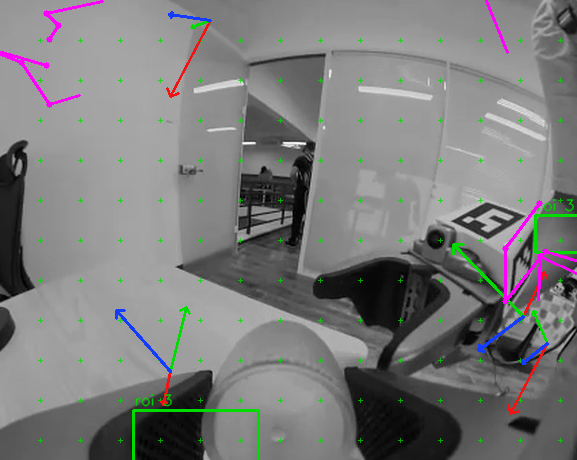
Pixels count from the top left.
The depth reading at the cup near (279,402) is 0.2 feet.
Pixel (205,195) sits 6.3 feet from the camera.
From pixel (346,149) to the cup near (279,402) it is 6.5 feet.
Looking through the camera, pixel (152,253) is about 4.8 feet away.
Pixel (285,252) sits 9.4 feet from the camera.
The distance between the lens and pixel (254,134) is 12.5 feet.
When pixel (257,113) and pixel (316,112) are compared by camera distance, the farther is pixel (316,112).
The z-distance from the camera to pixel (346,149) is 6.0 feet.
